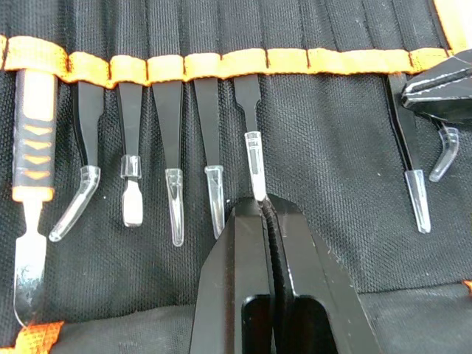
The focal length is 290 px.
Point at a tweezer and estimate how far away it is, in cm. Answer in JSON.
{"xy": [167, 92], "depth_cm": 10.6}
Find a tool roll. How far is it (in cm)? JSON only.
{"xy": [323, 57], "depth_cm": 11.6}
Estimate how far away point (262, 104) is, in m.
0.110
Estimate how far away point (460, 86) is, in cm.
10.3
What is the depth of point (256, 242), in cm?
6.8
